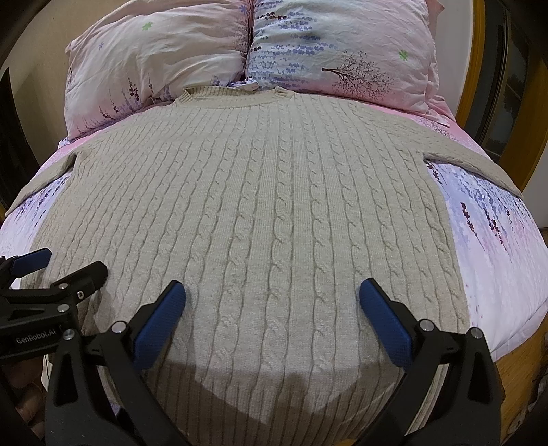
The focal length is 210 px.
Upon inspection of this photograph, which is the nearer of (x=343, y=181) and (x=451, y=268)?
(x=451, y=268)

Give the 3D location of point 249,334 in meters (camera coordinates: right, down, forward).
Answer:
(-0.012, 0.057, 0.099)

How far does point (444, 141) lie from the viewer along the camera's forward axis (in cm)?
26.0

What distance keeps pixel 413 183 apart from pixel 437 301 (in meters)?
0.117

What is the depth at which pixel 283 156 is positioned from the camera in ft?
0.646

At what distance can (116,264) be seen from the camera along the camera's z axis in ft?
0.395

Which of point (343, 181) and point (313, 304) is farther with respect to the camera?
point (343, 181)

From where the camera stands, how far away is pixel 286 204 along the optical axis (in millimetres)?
155

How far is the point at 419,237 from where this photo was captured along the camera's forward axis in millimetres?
134

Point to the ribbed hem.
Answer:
(274,422)

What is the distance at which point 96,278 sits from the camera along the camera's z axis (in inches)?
3.98

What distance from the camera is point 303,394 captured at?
3.10 inches

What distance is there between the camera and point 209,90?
33.5cm

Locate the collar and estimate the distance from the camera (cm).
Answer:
[233,100], 32.6 cm

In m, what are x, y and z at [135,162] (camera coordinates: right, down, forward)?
(-0.163, -0.074, 0.204)

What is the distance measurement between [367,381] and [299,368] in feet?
0.125

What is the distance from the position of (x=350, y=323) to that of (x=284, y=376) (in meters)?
0.045

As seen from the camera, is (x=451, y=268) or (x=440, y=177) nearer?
(x=451, y=268)

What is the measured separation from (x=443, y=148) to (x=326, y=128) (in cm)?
19.7
